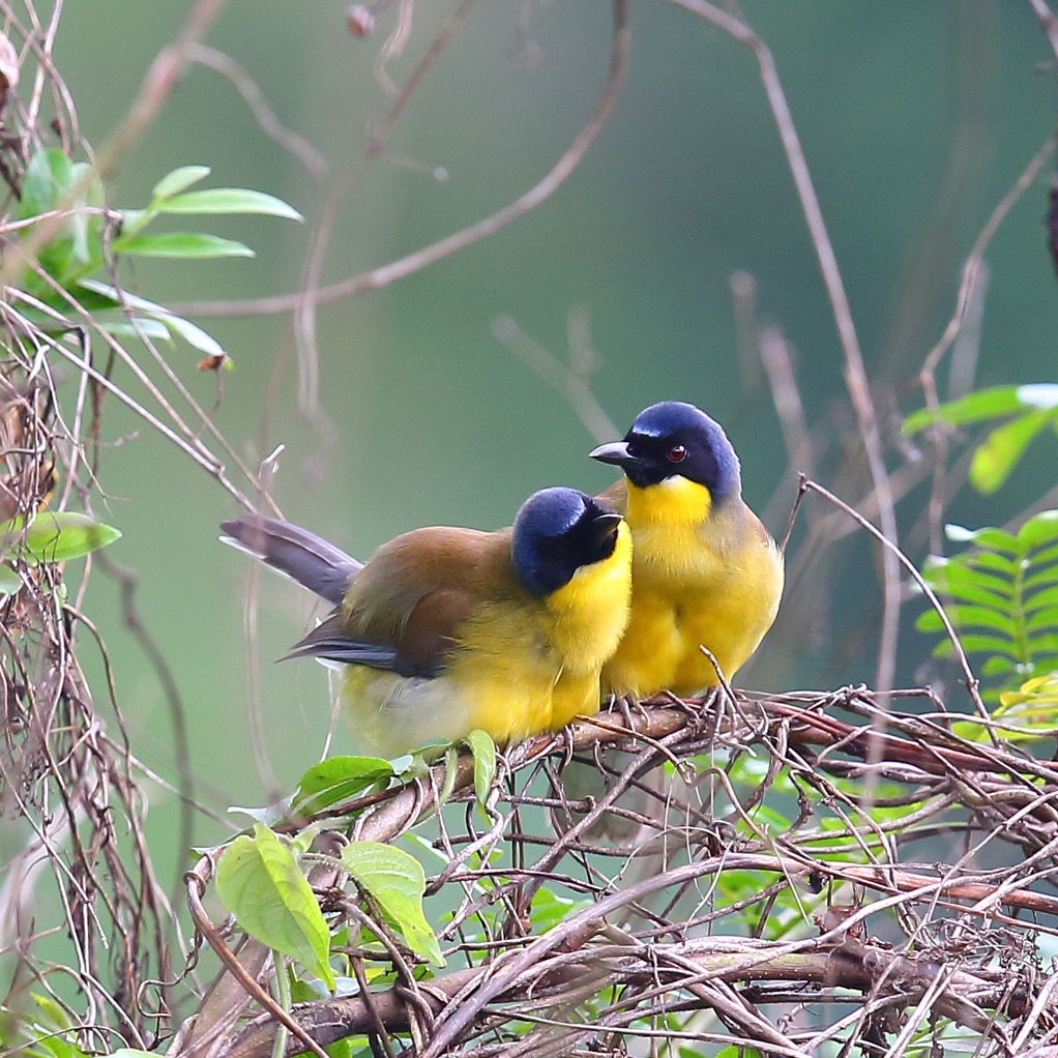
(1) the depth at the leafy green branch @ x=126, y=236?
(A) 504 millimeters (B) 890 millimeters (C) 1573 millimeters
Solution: (B) 890 millimeters
